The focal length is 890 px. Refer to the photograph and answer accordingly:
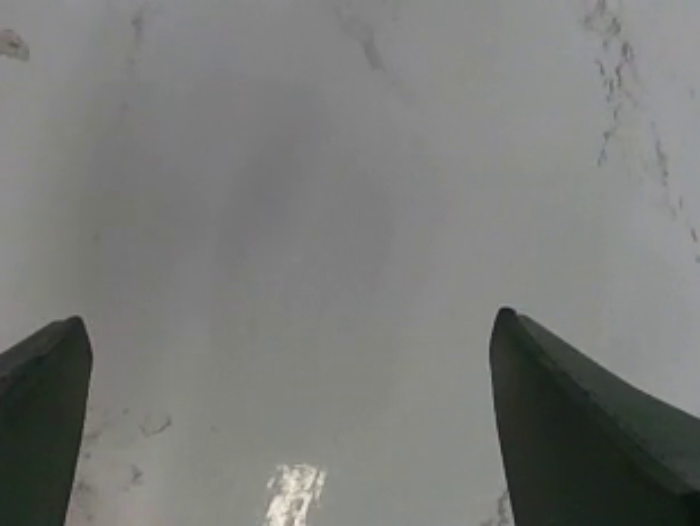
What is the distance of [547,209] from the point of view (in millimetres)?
204

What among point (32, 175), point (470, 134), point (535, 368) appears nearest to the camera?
point (535, 368)

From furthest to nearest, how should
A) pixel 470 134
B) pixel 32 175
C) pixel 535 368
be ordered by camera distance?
pixel 470 134, pixel 32 175, pixel 535 368

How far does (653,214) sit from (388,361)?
0.07 metres

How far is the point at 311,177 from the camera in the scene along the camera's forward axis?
189 millimetres

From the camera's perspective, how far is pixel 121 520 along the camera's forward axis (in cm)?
18.4

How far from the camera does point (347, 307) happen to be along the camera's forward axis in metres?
0.19

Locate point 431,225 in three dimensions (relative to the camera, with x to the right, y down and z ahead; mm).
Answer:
(18, -8, 197)

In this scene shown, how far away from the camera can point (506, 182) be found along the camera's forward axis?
0.658 feet

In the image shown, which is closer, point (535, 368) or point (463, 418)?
point (535, 368)

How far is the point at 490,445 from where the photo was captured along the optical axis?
0.20m

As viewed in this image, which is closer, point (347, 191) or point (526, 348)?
point (526, 348)

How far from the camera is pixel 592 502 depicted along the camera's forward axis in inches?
4.03

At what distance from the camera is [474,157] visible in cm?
19.8

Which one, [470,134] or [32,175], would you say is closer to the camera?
[32,175]

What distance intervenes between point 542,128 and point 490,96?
14 millimetres

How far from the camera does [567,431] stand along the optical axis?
0.11 metres

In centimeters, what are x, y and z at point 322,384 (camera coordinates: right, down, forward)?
(-0.6, 2.6, 19.3)

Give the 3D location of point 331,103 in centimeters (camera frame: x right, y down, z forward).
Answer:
(-0.4, -3.4, 18.9)

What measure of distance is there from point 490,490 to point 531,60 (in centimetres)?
9.7

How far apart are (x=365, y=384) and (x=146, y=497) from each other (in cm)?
5.2

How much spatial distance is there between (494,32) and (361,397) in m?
0.09
